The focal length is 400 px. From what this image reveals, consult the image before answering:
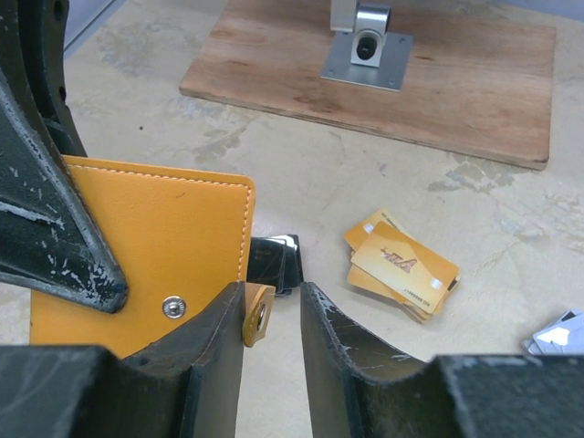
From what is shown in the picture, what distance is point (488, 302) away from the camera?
37.3cm

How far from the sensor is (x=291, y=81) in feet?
1.638

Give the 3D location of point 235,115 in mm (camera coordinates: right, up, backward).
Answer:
(-70, 129, -494)

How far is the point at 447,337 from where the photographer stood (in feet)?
1.184

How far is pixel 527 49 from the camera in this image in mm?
505

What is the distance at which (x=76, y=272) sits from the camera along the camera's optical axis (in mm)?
132

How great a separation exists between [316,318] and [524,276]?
35.6 centimetres

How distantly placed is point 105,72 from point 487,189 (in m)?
0.513

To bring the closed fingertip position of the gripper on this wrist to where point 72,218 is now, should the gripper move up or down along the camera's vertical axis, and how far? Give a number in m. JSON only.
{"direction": "up", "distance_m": 0.028}

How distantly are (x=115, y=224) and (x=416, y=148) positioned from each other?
1.275 feet

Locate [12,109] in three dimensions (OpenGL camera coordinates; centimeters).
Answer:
(-8.3, 3.3, -11.5)

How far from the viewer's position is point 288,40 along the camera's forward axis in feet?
1.750

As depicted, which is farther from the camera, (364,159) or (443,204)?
(364,159)

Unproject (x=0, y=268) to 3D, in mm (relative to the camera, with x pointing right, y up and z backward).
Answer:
(-95, -16, -125)

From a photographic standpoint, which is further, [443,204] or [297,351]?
[443,204]

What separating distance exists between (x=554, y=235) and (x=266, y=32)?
1.402 feet

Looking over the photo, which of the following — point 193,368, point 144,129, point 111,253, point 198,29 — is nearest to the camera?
point 193,368

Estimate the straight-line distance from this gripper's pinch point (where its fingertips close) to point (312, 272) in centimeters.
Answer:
25.0

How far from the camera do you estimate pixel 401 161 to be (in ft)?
1.477

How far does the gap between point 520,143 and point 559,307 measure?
0.178 metres

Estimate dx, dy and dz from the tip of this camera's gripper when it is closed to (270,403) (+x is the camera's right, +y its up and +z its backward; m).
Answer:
(-0.012, -0.133, -0.194)

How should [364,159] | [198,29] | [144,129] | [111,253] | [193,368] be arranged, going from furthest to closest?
[198,29], [144,129], [364,159], [111,253], [193,368]

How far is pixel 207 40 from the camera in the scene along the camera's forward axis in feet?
1.782

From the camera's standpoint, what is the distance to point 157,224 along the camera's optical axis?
5.52 inches

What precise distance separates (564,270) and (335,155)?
0.838ft

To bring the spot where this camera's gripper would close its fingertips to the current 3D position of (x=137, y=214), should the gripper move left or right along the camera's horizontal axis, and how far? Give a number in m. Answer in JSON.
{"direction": "left", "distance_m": 0.048}

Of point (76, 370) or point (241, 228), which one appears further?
point (241, 228)
